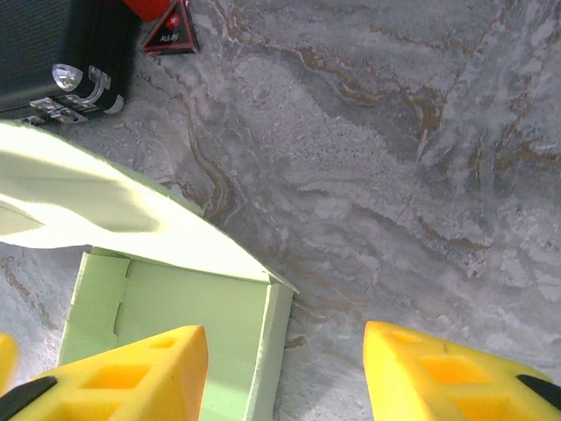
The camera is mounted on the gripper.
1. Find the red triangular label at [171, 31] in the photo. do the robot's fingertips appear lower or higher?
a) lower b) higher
a) lower
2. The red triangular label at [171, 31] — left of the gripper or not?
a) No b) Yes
b) Yes
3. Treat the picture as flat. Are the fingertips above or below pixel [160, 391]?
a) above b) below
a) above
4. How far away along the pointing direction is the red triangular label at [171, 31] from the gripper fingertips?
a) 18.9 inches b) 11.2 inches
b) 11.2 inches
